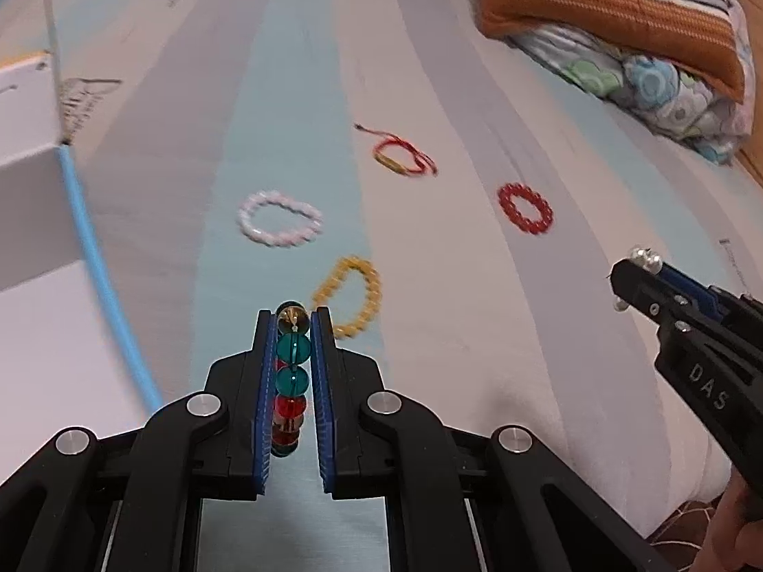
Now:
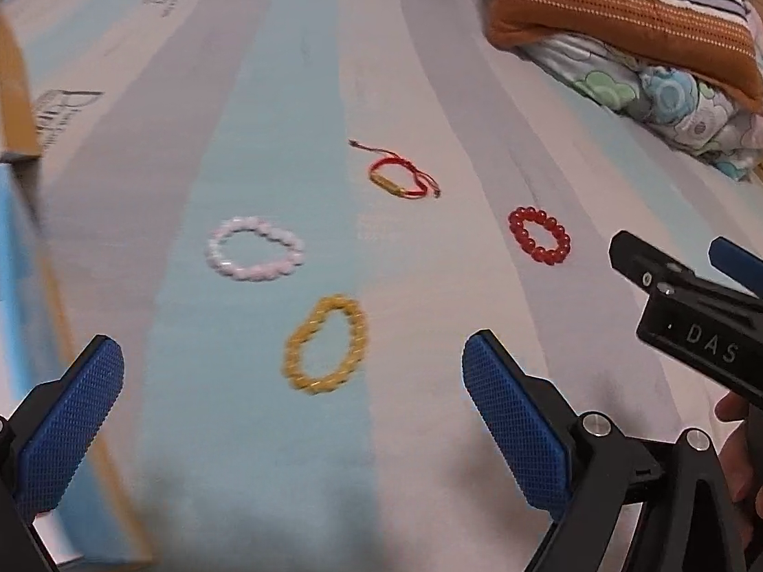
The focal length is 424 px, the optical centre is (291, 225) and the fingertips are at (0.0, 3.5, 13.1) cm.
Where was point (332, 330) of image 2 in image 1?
[351, 286]
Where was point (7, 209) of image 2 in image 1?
[78, 186]
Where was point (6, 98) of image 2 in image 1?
[58, 87]
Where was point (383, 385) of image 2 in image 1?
[396, 333]
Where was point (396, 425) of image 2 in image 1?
[408, 369]
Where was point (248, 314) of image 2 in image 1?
[279, 274]
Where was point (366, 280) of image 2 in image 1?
[376, 246]
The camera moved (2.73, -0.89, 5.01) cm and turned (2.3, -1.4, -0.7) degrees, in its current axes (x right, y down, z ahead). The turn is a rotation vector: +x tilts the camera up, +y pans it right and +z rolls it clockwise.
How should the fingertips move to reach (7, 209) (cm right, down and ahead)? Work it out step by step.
In image 1: (78, 186)
Lens distortion: too large to triangulate
Depth by eye: about 19.2 cm
Right of the camera: about -15.4 cm
Down from the camera: about -0.9 cm
Offset = (right, down, depth) - fingertips = (-15.4, -0.9, 19.2) - (0.0, 3.5, 13.1) = (-15.4, -4.4, 6.1) cm
Between the fingers? no
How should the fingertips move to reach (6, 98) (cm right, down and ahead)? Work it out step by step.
In image 1: (58, 87)
Lens distortion: too large to triangulate
Depth by eye: about 24.3 cm
Right of the camera: about -20.5 cm
Down from the camera: about -9.1 cm
Offset = (right, down, depth) - fingertips = (-20.5, -9.1, 24.3) - (0.0, 3.5, 13.1) = (-20.5, -12.6, 11.2) cm
Between the fingers? no
